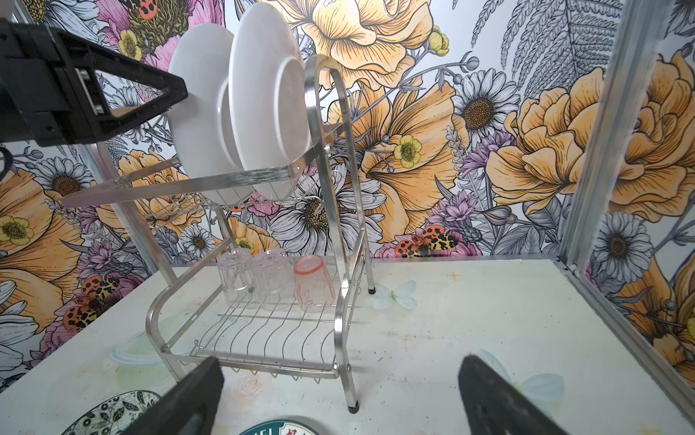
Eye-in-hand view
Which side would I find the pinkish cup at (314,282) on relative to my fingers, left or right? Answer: left
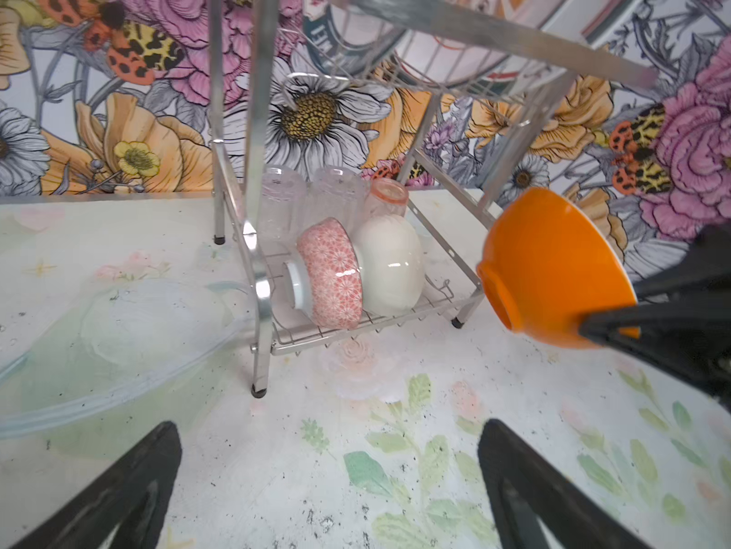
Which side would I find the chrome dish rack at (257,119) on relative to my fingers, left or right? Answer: left
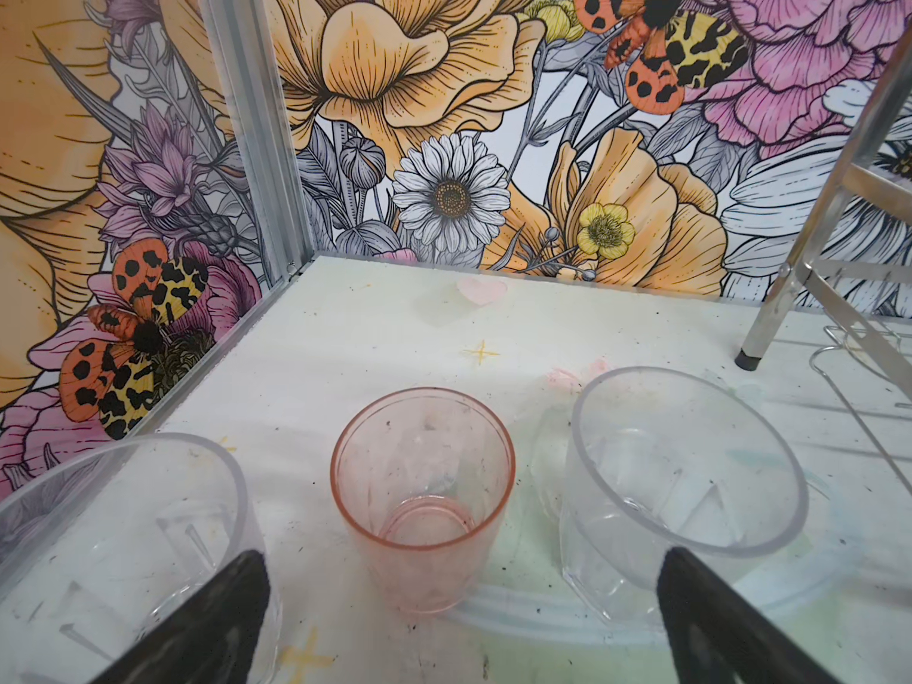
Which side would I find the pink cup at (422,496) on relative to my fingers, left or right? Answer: left
